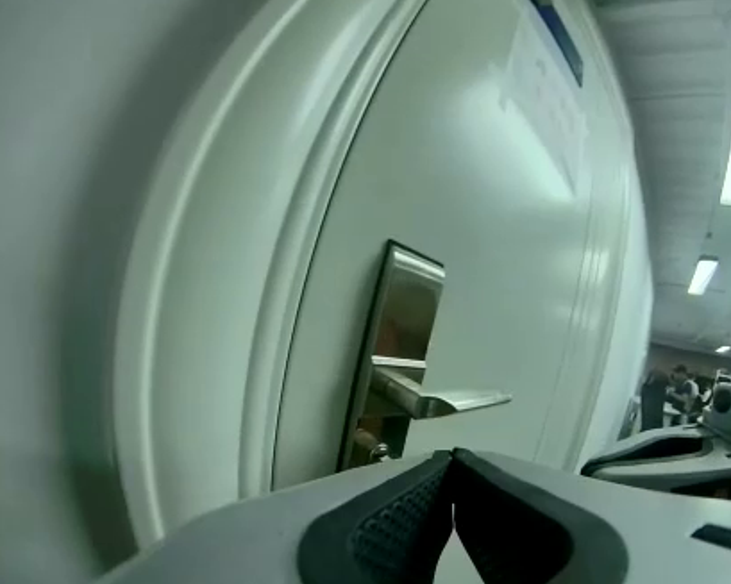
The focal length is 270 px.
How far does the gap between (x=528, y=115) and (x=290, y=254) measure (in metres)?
0.41

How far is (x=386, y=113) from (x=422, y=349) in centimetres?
22.1

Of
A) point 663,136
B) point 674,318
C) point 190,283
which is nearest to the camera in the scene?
point 190,283

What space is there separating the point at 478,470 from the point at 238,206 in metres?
0.18

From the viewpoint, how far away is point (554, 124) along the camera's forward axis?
1.252ft

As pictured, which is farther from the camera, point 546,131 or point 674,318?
point 674,318

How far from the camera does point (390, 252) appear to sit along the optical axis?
0.23 metres

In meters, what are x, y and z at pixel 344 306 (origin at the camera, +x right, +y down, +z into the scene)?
(-0.018, 0.011, 0.223)

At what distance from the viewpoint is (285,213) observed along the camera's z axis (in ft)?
0.61

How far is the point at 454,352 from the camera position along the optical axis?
295mm

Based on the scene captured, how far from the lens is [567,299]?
0.47 meters

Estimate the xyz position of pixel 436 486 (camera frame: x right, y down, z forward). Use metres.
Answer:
(0.022, 0.071, 0.081)

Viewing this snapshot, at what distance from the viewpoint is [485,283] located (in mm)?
312

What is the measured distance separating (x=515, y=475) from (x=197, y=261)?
18.1cm

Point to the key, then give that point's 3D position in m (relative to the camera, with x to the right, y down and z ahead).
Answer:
(376, 449), at (0.004, 0.149, 0.234)

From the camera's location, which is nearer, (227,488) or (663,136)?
(227,488)

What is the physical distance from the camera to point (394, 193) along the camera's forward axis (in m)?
0.24

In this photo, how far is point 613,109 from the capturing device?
2.039ft
